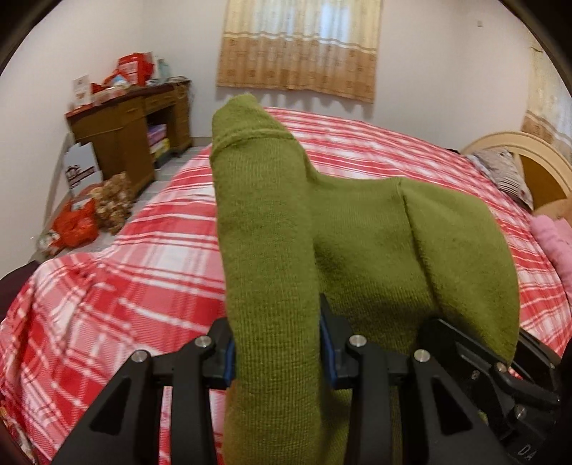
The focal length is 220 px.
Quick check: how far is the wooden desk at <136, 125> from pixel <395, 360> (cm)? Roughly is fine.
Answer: about 167 centimetres
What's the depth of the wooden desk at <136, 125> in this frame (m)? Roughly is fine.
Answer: about 1.09 metres
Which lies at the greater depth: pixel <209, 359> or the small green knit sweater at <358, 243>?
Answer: the small green knit sweater at <358, 243>
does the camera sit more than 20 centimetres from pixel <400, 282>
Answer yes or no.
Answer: no
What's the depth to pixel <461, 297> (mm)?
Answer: about 83 millimetres
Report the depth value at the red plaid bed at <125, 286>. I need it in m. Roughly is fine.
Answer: about 0.21 metres
